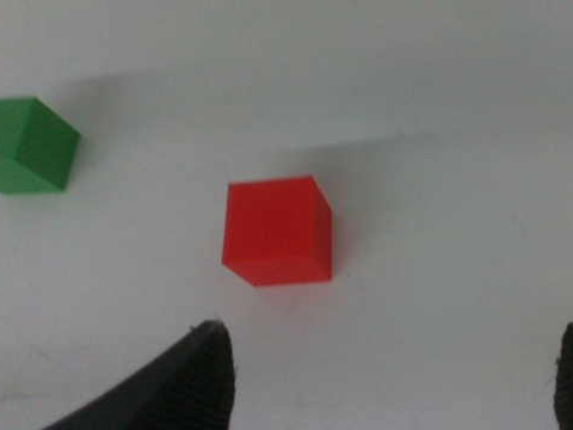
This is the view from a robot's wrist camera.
(1) Find the left/right offset of the green cube seen at [28, 146] relative to the tips of the gripper. In inches, please. A rough figure will do. Answer in a sentence.
Solution: That's 9 in left.
(2) Find a red cube and give the pixel.
Solution: [277, 229]
